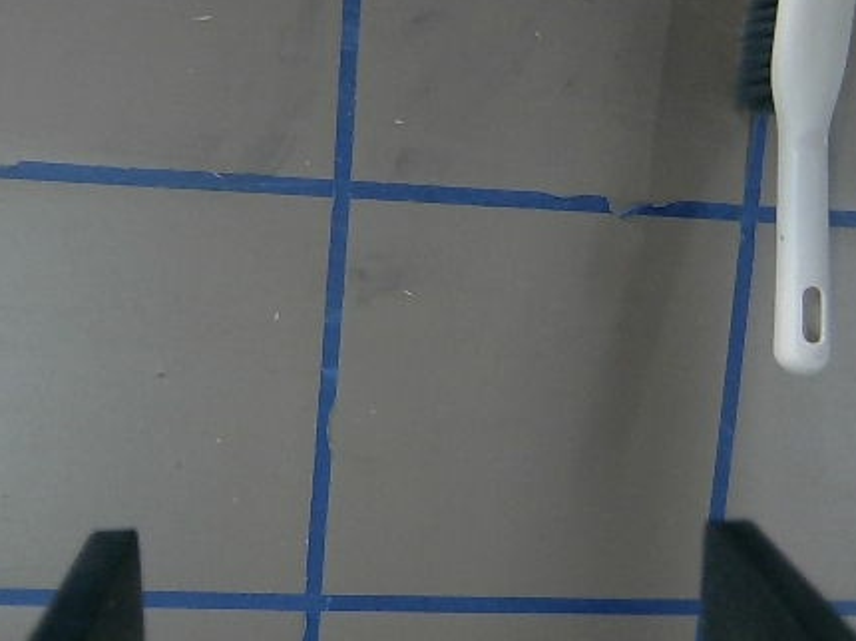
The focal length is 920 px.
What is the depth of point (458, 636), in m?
0.542
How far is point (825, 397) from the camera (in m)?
0.549
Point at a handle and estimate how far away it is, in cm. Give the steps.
Position in the image: (803, 295)
Opposite edges: (800, 371), (807, 136)
Span in pixels = √((807 − 800)² + (371 − 136)²) = 235 px
Physical span ≈ 11.9 cm
Depth = focal length × physical span ÷ span in pixels = 920 × 11.9 ÷ 235 = 46.6 cm
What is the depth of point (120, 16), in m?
0.490
